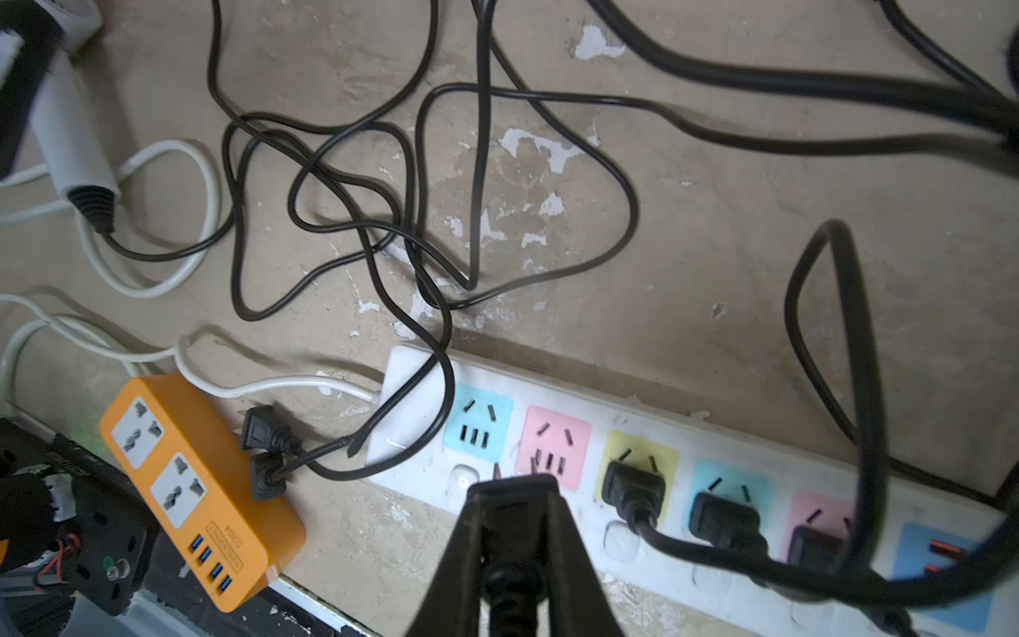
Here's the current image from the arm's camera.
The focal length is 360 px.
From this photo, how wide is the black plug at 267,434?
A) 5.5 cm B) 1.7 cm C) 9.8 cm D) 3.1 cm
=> D
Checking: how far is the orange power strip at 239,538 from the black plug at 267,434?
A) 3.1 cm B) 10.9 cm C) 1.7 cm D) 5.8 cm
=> D
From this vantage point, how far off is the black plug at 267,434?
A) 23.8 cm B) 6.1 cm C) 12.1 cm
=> A
